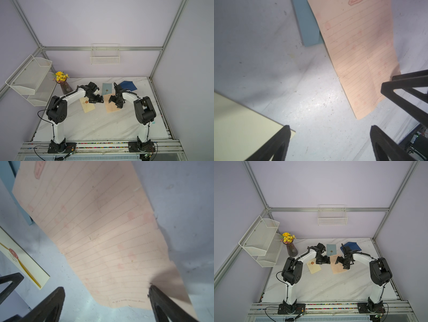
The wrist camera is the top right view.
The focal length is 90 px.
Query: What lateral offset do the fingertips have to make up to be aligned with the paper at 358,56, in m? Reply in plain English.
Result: The side-to-side move that centers the gripper on the paper at 358,56 is 0.047 m to the right.
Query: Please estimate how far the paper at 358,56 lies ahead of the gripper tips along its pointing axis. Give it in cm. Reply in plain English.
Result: To be level with the paper at 358,56, the gripper must still advance 9.6 cm.
